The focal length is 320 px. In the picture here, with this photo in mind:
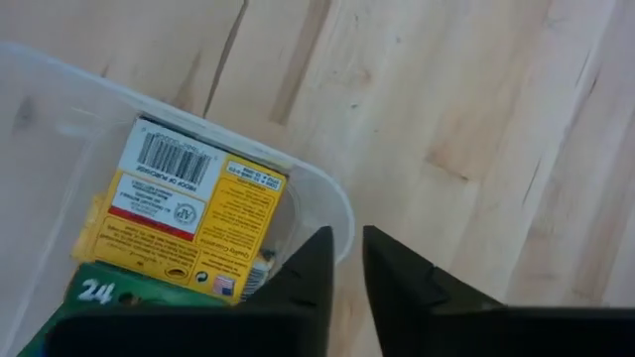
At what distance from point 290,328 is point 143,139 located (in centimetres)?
12.9

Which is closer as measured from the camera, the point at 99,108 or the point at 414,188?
the point at 99,108

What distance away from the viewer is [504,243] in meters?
0.22

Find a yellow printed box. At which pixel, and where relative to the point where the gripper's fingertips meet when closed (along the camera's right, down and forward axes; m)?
(193, 213), offset (-0.066, -0.005, 0.031)

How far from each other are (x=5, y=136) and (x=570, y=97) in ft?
1.12

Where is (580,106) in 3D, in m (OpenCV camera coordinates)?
(0.181, -0.052, 0.221)

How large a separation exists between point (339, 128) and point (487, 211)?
11.4cm

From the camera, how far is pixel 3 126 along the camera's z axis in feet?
0.53

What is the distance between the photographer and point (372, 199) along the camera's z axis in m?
0.20

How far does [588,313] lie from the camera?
35 millimetres

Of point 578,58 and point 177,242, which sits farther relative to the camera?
point 578,58

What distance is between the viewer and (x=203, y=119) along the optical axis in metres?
0.18

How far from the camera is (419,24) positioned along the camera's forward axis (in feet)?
0.65

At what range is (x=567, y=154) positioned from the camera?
0.725 ft

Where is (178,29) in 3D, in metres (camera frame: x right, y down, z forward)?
(-0.078, -0.083, 0.173)

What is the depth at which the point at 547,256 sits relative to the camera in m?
0.22

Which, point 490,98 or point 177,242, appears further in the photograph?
point 490,98

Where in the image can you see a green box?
[109, 302]

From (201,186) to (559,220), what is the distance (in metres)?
0.24
